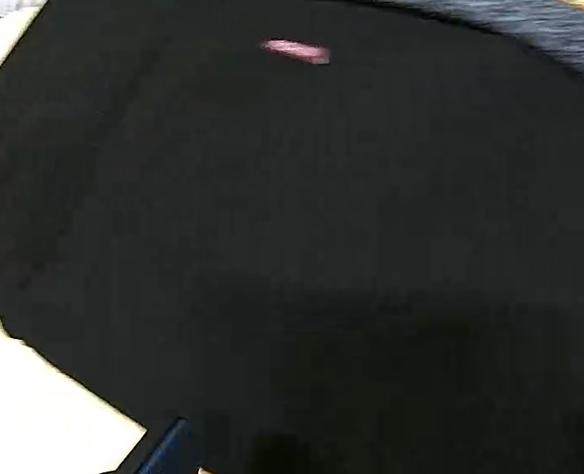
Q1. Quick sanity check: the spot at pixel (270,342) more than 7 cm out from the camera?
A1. Yes

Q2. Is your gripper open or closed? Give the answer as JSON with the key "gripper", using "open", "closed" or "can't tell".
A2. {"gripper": "can't tell"}

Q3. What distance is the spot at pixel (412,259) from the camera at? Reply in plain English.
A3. The depth at the spot at pixel (412,259) is 16.4 cm.

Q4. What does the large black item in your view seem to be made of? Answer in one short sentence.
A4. It seems to be made of fabric.

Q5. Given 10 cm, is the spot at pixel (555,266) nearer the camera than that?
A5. No

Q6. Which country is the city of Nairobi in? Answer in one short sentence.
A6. Nairobi is in Kenya.

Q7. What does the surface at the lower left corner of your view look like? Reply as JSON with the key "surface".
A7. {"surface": "pale, cream or whitish"}

